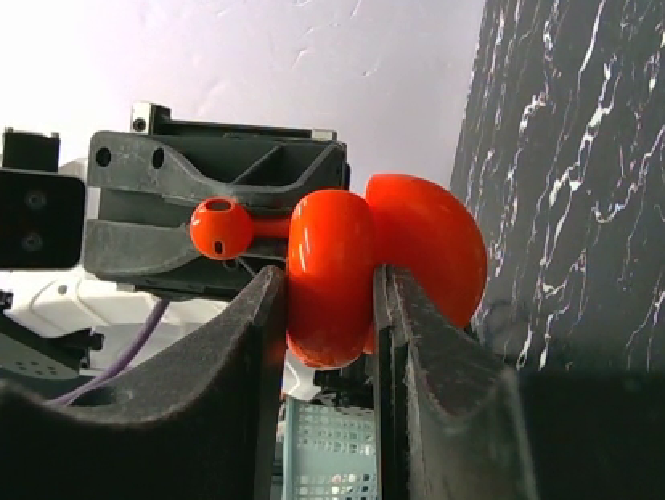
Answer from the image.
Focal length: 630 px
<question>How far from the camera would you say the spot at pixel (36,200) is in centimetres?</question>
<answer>27.2 centimetres</answer>
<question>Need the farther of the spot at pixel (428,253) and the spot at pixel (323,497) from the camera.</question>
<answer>The spot at pixel (323,497)</answer>
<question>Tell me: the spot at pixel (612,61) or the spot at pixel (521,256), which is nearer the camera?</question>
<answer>The spot at pixel (612,61)</answer>
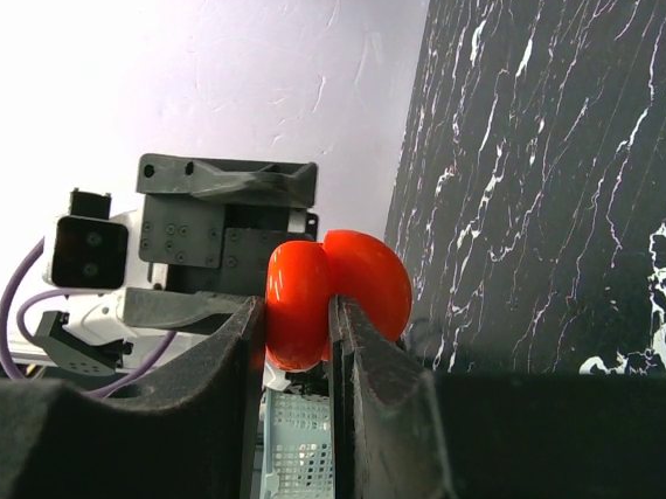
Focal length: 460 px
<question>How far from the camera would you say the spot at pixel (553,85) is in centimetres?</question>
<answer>29.6 centimetres</answer>
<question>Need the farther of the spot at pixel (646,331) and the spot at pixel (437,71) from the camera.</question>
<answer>The spot at pixel (437,71)</answer>
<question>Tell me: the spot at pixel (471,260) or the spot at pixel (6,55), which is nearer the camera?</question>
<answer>The spot at pixel (471,260)</answer>
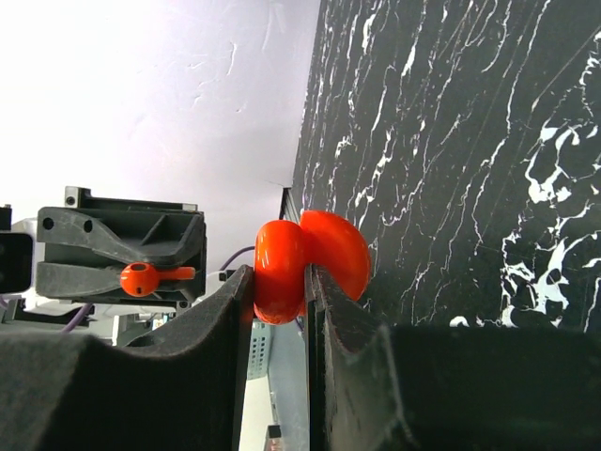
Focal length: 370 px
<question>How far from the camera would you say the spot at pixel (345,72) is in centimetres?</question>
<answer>49.6 centimetres</answer>
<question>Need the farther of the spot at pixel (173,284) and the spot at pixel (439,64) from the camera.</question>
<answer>The spot at pixel (439,64)</answer>
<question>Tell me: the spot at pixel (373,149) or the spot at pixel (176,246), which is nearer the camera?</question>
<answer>The spot at pixel (176,246)</answer>
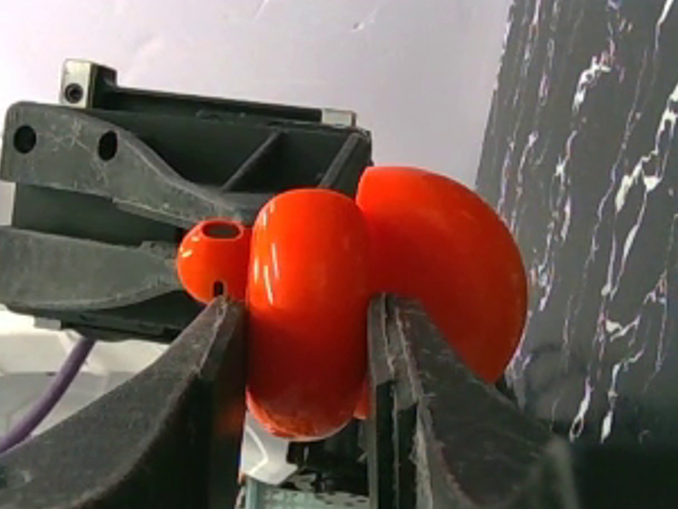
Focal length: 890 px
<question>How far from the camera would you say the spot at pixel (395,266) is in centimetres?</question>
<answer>15.1 centimetres</answer>
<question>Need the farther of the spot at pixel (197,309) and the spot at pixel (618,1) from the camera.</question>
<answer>The spot at pixel (618,1)</answer>
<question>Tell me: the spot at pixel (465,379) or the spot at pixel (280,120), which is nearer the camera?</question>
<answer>The spot at pixel (465,379)</answer>
